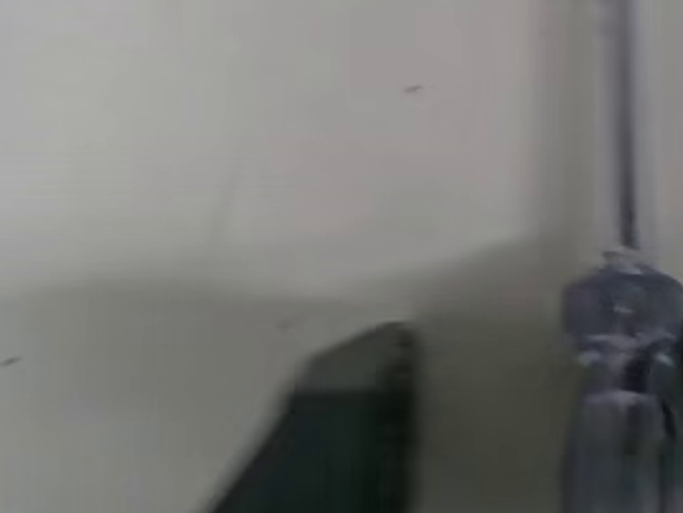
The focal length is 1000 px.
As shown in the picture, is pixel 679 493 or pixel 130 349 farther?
pixel 130 349

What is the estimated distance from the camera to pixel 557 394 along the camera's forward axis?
0.106m

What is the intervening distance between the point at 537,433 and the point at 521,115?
3.7cm

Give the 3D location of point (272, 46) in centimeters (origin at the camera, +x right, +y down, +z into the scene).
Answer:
(-0.8, -2.5, 12.3)

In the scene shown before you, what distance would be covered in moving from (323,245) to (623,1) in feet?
0.152

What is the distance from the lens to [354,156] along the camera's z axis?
117 mm

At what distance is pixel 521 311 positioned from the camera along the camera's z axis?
0.356ft

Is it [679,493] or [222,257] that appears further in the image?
[222,257]

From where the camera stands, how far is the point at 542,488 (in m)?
0.103

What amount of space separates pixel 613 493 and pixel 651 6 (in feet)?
0.193

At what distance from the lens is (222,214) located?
0.118m

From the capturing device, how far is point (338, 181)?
0.117 metres

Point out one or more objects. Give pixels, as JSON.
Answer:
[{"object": "clear-handled screwdriver", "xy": [618, 77]}]

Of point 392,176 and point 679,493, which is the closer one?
point 679,493

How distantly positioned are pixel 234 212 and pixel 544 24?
1.70 inches

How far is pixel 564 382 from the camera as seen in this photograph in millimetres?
107

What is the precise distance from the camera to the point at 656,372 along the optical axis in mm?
95

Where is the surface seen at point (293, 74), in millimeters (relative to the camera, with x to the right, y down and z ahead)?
(-5, -22, 122)
